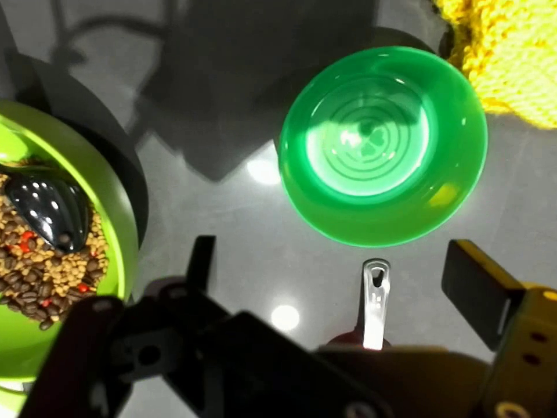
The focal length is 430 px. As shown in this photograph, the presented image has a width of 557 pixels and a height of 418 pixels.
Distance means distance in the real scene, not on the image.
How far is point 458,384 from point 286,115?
23.1 cm

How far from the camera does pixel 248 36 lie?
276 millimetres

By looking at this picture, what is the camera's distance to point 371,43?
27.8 centimetres

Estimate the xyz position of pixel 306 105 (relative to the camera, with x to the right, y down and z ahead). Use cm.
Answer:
(1.8, -6.7, 27.7)

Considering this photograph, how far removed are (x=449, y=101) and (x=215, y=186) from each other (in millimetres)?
166

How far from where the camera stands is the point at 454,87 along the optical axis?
0.252 meters

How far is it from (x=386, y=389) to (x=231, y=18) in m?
0.250

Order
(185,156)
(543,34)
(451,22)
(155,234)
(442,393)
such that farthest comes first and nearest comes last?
(155,234)
(185,156)
(451,22)
(543,34)
(442,393)

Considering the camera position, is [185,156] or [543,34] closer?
[543,34]

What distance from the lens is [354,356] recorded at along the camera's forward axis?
3.77 inches

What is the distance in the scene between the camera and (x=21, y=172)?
0.839ft

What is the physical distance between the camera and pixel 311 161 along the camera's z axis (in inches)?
11.81

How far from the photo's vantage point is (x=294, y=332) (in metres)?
0.365

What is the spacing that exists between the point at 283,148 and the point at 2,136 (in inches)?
7.94

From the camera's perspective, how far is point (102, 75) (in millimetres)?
285

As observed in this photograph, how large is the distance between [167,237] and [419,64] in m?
0.214

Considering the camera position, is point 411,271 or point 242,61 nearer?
point 242,61

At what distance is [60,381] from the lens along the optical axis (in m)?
0.080

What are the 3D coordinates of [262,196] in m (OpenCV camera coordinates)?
(-0.012, -0.009, 0.317)

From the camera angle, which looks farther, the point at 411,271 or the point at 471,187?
the point at 411,271

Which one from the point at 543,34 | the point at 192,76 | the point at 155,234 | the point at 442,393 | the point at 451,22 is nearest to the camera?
the point at 442,393

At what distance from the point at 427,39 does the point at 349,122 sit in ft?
0.228

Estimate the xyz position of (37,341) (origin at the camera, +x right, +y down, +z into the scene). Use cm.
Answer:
(-18.9, 10.4, 32.4)
